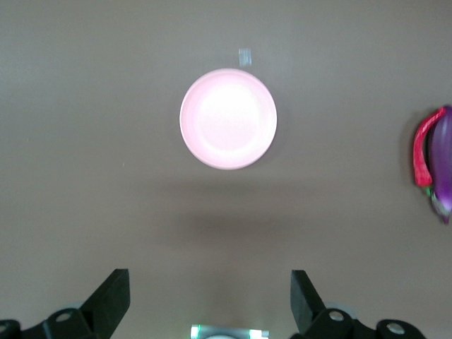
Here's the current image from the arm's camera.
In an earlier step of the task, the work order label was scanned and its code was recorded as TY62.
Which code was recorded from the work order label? The recorded code was TY62.
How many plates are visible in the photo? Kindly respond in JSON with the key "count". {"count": 1}
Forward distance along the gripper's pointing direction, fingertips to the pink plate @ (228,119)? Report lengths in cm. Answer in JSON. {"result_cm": 42.6}
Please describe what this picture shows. The picture shows a round, pale pink plate on a plain greyish-brown surface, with a red chili pepper and a purple eggplant-like object at the right edge and two dark gripper parts at the bottom.
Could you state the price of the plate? The photo cannot reveal its price.
